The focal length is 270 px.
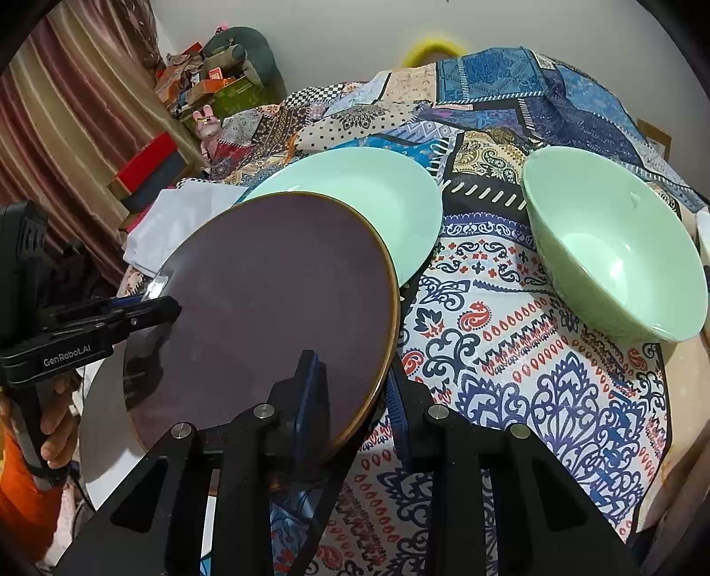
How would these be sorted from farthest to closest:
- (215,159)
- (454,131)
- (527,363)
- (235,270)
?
(215,159) → (454,131) → (235,270) → (527,363)

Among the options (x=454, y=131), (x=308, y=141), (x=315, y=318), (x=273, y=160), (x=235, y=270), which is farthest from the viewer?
(x=273, y=160)

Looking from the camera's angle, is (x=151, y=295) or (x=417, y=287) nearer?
(x=417, y=287)

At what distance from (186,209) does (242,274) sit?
0.571 meters

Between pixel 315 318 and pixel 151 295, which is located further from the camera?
pixel 151 295

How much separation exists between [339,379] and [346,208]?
94 millimetres

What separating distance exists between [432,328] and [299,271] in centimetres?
7.7

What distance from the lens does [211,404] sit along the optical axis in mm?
126

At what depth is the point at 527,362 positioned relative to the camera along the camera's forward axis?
0.332ft

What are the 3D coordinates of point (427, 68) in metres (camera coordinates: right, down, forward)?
(0.206, -0.581, 0.502)

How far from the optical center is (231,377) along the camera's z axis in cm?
13.3

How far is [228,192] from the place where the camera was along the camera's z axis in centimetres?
53.2

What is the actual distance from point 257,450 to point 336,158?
24.7 centimetres

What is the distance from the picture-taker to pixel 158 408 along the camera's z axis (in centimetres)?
12.8

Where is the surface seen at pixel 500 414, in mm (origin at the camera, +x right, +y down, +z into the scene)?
(66, 52, 97)

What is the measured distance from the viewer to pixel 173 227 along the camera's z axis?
576 mm

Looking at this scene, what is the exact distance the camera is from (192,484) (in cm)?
5.1

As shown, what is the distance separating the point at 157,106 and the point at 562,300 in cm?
186.4

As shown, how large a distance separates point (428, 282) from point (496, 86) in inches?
21.95

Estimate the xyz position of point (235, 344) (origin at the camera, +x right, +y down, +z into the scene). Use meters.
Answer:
(-0.063, 0.028, 0.145)

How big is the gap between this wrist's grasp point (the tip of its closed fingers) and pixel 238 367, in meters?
0.059

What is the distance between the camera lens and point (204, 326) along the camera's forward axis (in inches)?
6.20

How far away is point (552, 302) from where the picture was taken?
114mm

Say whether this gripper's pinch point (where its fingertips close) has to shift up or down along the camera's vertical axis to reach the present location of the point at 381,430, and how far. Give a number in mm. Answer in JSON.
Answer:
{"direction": "down", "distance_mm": 24}

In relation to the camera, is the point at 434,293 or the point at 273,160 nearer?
the point at 434,293

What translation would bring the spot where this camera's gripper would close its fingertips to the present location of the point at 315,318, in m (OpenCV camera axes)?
(-0.016, -0.025, 0.004)

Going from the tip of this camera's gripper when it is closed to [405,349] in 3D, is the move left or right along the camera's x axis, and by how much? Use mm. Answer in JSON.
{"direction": "right", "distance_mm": 27}
